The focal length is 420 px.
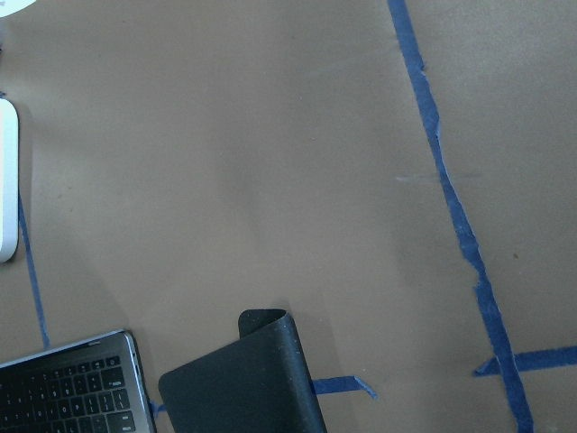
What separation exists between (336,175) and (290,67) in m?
0.08

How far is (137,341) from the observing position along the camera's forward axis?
0.36 m

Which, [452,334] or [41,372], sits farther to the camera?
[41,372]

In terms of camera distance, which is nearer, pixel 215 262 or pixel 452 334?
pixel 452 334

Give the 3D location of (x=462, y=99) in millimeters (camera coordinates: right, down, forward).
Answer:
(101, -68, 245)

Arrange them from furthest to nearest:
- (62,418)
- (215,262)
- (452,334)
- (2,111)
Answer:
1. (2,111)
2. (62,418)
3. (215,262)
4. (452,334)

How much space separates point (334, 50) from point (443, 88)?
0.08 m

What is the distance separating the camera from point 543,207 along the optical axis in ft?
0.74

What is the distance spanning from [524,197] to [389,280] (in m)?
0.09

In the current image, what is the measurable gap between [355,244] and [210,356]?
0.14 metres

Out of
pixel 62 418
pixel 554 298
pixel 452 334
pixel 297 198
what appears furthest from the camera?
pixel 62 418

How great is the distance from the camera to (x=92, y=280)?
14.99 inches

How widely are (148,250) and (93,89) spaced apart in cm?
15.8

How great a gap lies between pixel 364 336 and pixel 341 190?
0.317ft

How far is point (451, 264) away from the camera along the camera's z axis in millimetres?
248

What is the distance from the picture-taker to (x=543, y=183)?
227mm

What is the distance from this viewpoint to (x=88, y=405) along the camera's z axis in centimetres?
36.9

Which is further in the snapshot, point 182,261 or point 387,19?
point 182,261

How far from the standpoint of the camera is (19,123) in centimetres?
42.6

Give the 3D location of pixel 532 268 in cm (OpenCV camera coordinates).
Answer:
(13.4, 2.9, 23.0)

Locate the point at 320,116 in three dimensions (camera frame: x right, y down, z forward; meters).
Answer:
(0.021, -0.067, 0.283)

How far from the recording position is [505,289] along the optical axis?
23.5 cm

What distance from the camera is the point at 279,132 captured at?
297 mm
